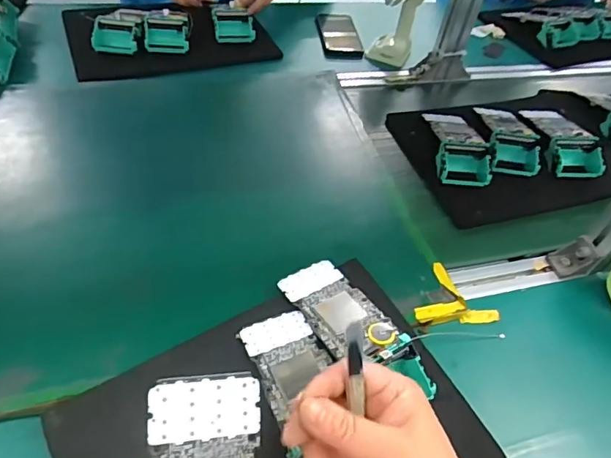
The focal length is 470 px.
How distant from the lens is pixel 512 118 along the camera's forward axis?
2.490 ft

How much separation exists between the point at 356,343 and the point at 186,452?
0.120 meters

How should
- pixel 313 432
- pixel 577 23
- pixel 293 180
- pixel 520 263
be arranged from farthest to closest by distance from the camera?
pixel 577 23
pixel 293 180
pixel 520 263
pixel 313 432

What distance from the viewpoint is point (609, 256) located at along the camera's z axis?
0.560 meters

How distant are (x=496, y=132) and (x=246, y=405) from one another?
57.0cm

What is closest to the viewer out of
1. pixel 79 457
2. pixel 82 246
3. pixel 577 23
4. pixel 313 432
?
pixel 313 432

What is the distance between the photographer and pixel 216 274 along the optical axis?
742 millimetres

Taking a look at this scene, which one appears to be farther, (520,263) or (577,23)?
(577,23)

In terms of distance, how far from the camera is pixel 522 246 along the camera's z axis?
25.86 inches

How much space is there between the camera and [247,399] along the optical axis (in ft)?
0.963

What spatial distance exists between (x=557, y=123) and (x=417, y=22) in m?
0.765

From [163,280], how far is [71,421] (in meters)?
0.336

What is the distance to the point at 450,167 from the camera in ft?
2.215

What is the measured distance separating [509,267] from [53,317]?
2.028 feet

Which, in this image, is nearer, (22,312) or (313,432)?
(313,432)

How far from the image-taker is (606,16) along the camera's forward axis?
1024 millimetres

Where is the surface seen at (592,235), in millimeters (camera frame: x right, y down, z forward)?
(357, 8, 575)

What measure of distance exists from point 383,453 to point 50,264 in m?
0.563

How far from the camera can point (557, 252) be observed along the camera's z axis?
601 millimetres

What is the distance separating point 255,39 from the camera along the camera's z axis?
34.18 inches

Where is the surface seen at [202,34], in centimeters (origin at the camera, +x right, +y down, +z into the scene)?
(-18.9, -35.6, 85.1)

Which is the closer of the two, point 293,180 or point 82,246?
point 82,246

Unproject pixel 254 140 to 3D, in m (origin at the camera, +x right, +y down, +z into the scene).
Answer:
(-0.086, -0.149, 0.779)
